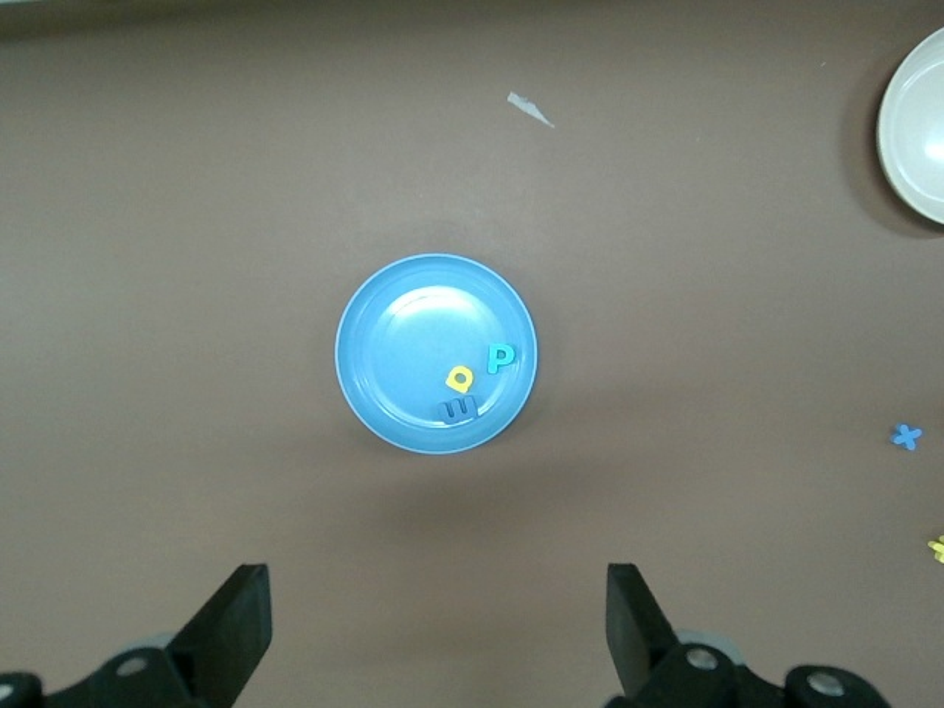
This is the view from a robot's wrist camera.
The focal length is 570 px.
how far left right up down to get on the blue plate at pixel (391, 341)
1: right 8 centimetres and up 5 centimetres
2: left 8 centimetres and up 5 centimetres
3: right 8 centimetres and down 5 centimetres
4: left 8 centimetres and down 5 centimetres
2
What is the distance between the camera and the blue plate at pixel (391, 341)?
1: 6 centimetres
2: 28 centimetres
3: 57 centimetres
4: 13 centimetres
3
